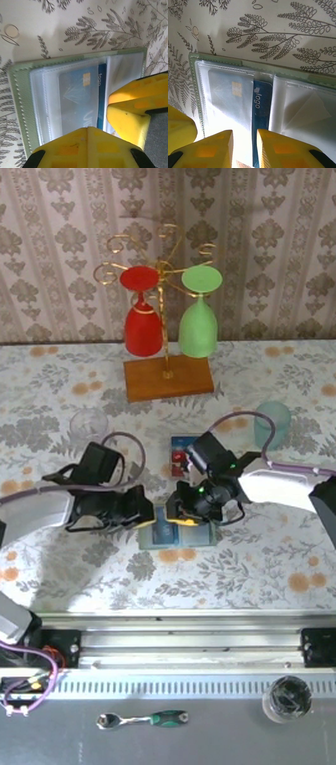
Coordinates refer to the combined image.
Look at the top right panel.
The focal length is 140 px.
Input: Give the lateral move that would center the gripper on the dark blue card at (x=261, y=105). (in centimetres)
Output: 1.1cm to the right
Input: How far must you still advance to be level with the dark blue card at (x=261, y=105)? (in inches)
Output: roughly 0.4in
